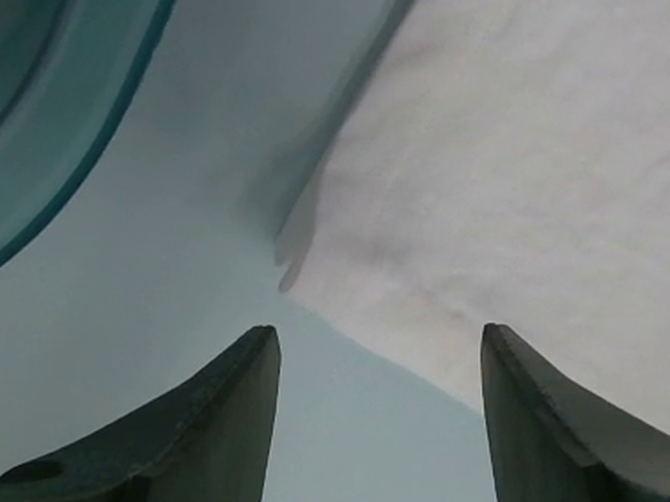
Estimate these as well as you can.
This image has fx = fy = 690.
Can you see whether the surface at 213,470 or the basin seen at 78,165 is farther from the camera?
basin seen at 78,165
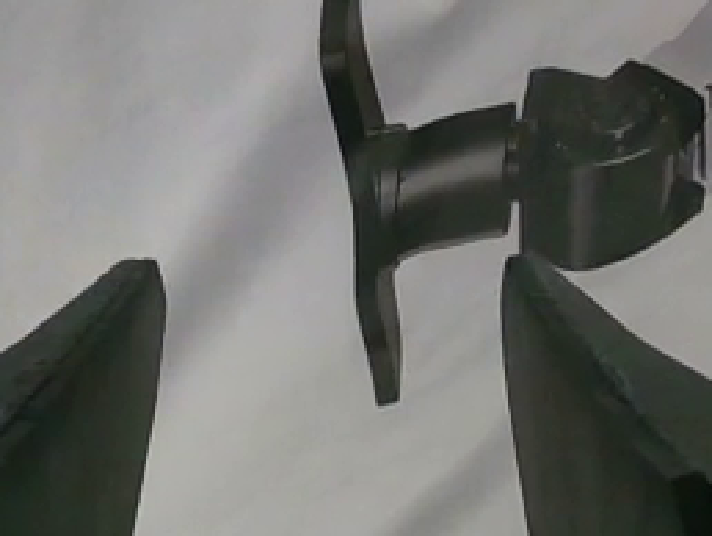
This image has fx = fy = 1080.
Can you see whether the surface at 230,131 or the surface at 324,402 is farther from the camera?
surface at 324,402
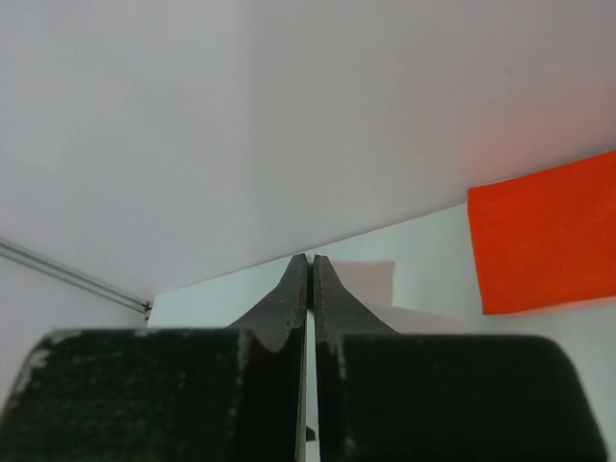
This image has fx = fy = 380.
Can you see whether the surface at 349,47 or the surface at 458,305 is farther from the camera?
surface at 458,305
